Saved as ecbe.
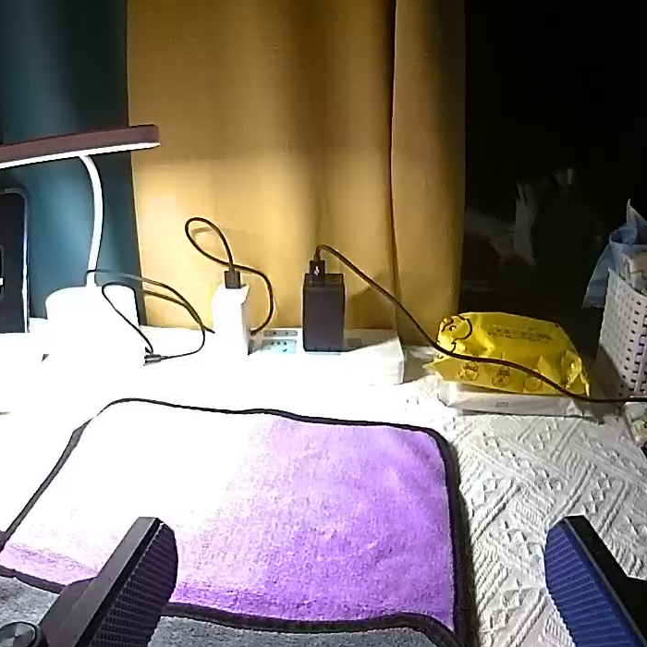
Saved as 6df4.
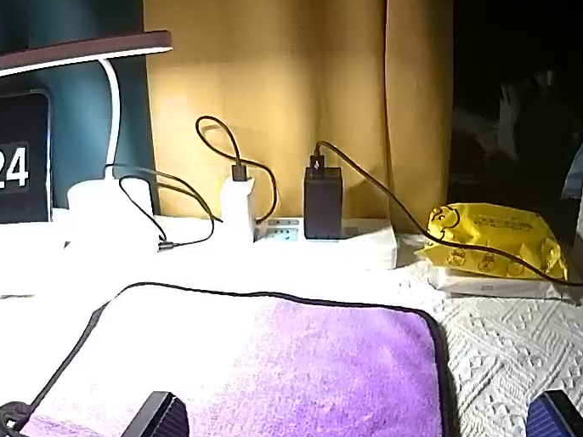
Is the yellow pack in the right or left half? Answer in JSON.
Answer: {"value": "right"}
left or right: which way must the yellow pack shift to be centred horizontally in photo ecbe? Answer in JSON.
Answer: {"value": "left"}
